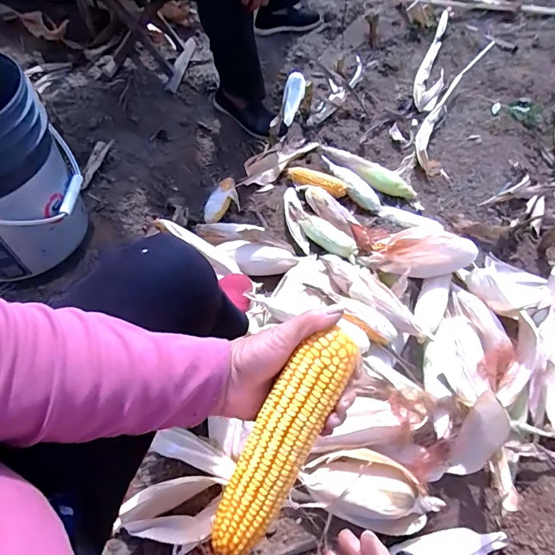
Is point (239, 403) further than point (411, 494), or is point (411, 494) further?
point (411, 494)

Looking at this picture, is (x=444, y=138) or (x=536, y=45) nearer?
(x=444, y=138)

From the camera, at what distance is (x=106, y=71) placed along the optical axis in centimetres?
137.9

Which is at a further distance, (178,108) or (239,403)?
(178,108)

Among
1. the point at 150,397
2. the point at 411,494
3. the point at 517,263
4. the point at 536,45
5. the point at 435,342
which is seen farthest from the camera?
the point at 536,45

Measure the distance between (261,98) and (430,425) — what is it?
0.953 m

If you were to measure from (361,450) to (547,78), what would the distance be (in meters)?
1.459

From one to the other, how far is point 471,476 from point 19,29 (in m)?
1.817

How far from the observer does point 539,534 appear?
0.721m

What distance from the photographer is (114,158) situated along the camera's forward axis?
1149 mm

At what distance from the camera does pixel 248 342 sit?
355 mm

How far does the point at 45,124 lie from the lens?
2.550ft

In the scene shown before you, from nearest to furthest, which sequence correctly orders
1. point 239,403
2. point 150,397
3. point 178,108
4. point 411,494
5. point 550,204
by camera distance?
point 150,397 → point 239,403 → point 411,494 → point 550,204 → point 178,108

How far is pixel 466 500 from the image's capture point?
773 millimetres

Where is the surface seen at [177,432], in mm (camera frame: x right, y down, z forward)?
(-163, 253, 695)

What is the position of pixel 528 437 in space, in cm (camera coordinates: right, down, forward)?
(47.6, 30.4, 80.7)

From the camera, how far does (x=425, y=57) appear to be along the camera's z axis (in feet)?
4.915

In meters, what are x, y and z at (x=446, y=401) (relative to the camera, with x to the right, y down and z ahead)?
(0.297, 0.219, 0.749)

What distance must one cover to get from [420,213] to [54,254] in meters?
0.872

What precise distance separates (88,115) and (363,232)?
87.2 centimetres

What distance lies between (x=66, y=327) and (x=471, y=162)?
3.877 ft

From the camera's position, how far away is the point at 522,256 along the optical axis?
1072 mm

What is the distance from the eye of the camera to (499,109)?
4.344 feet
